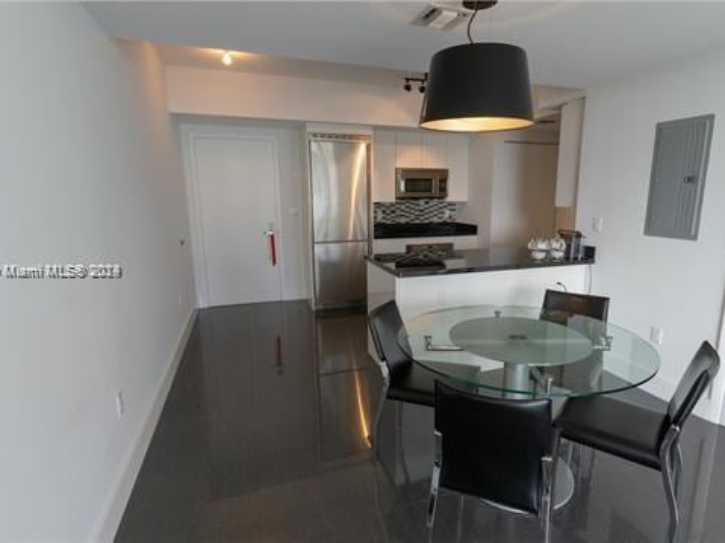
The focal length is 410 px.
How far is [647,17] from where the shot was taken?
191cm

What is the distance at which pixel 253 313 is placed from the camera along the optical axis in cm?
506

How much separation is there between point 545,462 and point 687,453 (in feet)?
4.85

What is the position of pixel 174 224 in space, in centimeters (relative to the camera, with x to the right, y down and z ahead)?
(-179, -45, 413)

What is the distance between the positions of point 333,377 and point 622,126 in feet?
9.66

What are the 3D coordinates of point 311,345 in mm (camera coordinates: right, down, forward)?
(-476, 711, 3988)

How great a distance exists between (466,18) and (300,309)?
3858 mm

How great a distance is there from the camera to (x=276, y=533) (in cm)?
180

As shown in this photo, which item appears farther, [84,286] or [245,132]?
[245,132]

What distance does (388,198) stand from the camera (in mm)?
5349

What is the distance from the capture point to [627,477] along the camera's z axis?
202 cm

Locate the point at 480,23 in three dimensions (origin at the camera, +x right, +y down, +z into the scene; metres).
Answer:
(0.61, -1.27, 2.07)

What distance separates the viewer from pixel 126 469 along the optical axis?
2.10m

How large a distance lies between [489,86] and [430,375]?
4.85 ft

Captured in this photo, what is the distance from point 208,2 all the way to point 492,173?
377 cm

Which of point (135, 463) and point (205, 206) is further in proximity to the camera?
point (205, 206)

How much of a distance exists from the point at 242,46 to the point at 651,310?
3254 millimetres

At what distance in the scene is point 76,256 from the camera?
178cm

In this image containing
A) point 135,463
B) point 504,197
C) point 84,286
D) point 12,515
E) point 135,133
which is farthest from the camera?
point 504,197

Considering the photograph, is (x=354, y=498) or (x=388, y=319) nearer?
(x=354, y=498)

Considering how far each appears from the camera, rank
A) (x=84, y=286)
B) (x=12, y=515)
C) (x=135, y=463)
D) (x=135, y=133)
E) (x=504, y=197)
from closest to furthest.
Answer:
(x=12, y=515) < (x=84, y=286) < (x=135, y=463) < (x=135, y=133) < (x=504, y=197)

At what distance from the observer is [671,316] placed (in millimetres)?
2710

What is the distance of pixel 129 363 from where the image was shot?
91.5 inches
